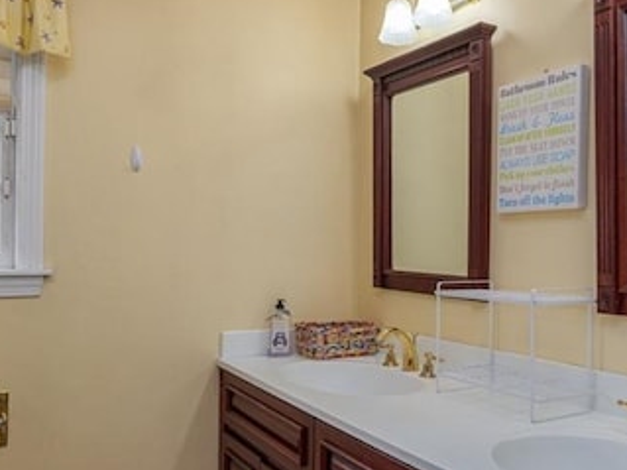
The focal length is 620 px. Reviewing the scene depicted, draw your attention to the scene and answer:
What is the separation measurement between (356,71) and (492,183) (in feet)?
3.06

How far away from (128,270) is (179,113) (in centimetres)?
57

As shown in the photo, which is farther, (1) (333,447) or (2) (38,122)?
(2) (38,122)

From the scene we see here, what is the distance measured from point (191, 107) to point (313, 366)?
993mm

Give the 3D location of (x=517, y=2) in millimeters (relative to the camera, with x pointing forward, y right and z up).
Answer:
(1723, 578, 651)

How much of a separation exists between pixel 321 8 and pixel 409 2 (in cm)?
44

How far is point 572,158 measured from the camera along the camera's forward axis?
1519mm

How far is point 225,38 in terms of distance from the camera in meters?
2.27

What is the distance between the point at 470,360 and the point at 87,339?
122cm

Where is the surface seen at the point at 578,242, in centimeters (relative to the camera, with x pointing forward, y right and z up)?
(152, 67, -2)

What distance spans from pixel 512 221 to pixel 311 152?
3.07 ft

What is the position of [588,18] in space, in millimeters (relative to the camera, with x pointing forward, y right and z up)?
(1506, 685, 535)

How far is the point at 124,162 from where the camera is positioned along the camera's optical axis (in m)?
2.11

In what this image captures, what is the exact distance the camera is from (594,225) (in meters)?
1.47

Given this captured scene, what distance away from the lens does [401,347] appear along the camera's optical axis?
7.07 ft

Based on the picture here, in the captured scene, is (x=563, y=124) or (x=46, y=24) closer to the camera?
(x=563, y=124)

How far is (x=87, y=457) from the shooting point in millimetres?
2048

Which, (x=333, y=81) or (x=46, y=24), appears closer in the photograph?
(x=46, y=24)

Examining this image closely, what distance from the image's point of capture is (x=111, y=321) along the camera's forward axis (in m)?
2.08

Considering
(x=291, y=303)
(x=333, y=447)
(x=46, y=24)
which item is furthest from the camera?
(x=291, y=303)

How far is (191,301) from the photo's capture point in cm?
220

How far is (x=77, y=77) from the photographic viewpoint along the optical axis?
6.72 feet

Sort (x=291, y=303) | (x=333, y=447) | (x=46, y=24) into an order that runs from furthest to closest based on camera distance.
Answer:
(x=291, y=303) → (x=46, y=24) → (x=333, y=447)
